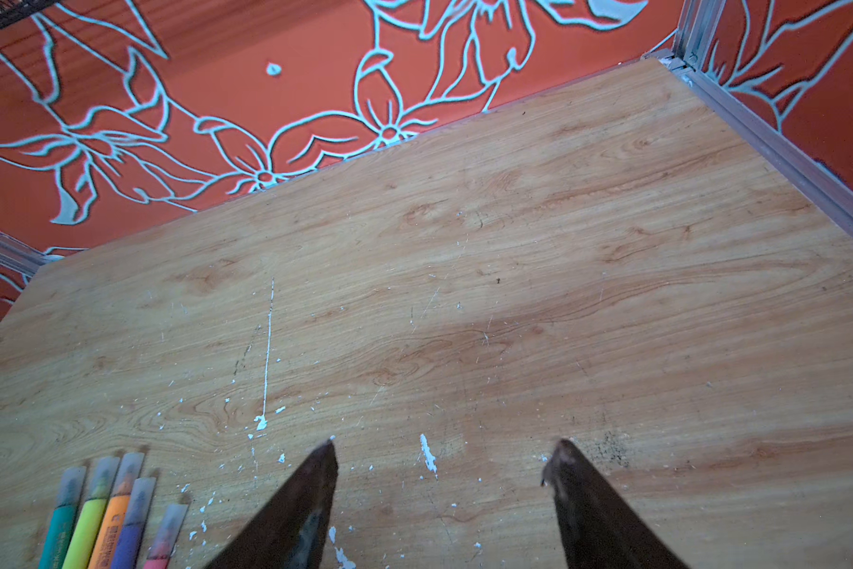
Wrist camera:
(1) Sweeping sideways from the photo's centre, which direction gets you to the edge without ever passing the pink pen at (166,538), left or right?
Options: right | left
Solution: right
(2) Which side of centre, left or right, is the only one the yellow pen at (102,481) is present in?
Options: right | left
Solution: left
